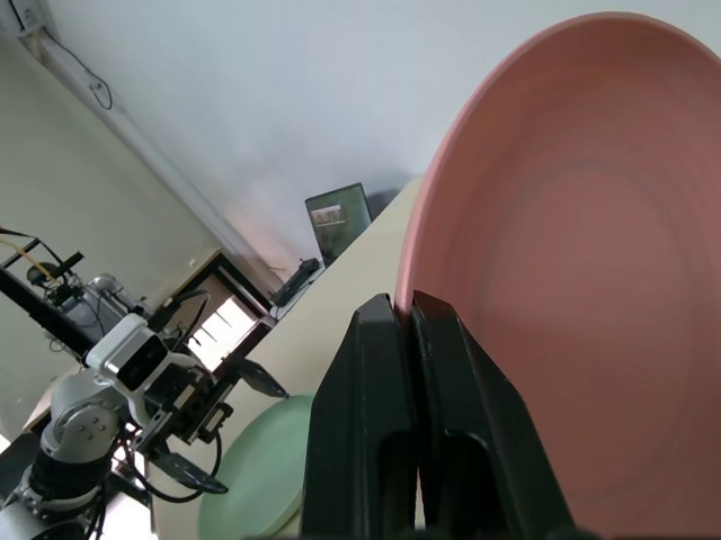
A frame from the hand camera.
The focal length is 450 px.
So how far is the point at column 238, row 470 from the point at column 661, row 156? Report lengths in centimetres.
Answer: Roughly 53.0 centimetres.
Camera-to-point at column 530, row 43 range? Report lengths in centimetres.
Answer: Roughly 10.3 centimetres.
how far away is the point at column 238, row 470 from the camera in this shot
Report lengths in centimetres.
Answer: Roughly 53.1 centimetres.
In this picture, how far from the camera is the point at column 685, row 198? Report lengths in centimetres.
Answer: Roughly 15.9 centimetres.
